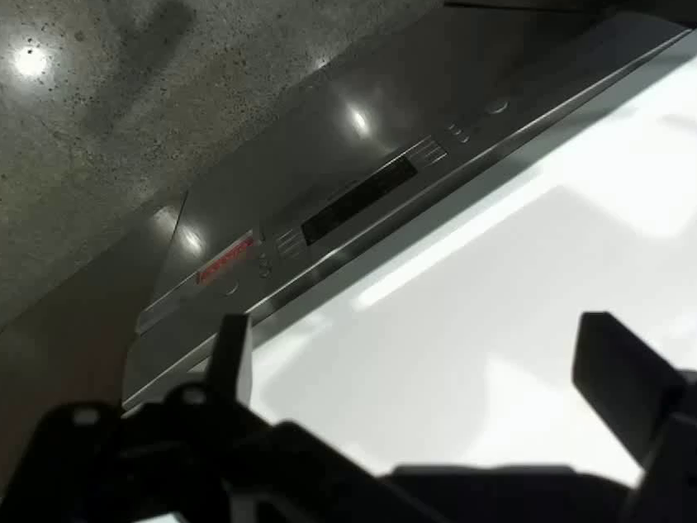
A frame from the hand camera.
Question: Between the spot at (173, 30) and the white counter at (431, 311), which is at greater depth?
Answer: The spot at (173, 30) is the farther one.

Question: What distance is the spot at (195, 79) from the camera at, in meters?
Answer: 1.072 m.

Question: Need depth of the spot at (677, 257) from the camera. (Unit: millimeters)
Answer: I'd estimate 510 mm.

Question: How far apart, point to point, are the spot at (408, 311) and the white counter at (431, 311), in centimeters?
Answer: The distance is about 1.9 cm.

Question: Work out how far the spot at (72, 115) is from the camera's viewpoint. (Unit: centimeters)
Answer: It's roughly 106.2 cm from the lens.

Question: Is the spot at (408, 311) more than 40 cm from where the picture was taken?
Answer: Yes.

